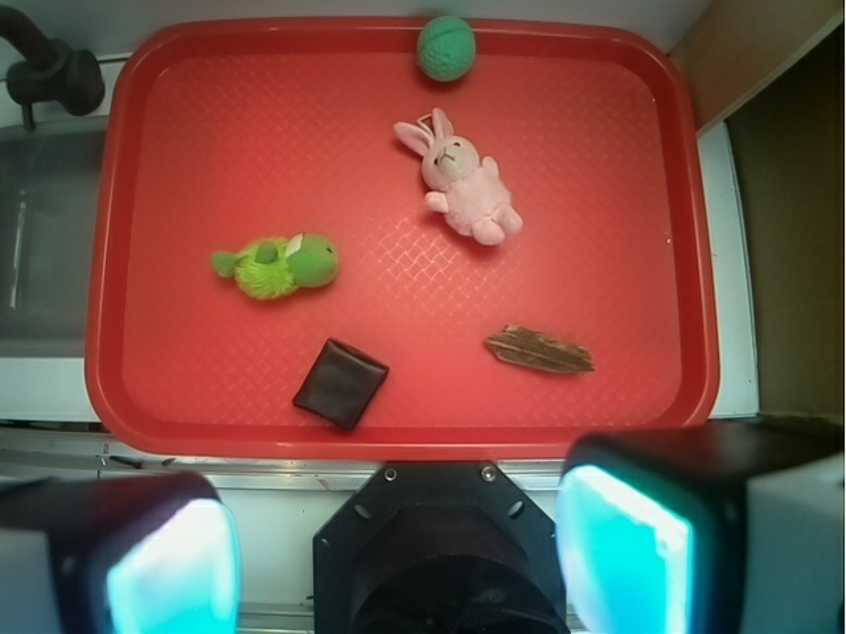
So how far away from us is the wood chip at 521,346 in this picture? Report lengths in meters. It's about 0.275 meters away.
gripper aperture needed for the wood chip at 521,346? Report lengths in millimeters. Maybe 23 millimeters.
